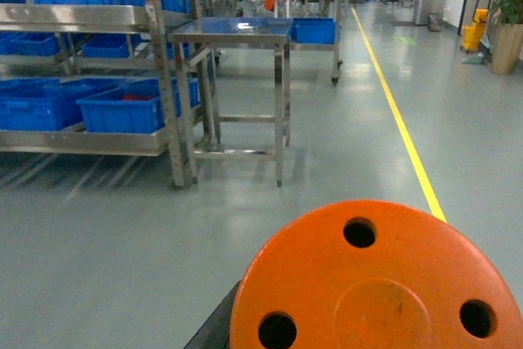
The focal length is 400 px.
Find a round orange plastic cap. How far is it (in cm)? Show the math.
Location: (374, 324)
Edges: (232, 316), (520, 316)
Span in the image = 520 − 232 = 288 px
Physical span ≈ 4.7 cm
Depth = focal length × physical span ÷ span in the image = 400 × 4.7 ÷ 288 = 6.5 cm
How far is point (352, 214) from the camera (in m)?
0.069
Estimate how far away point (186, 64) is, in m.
1.942
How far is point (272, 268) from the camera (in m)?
0.068
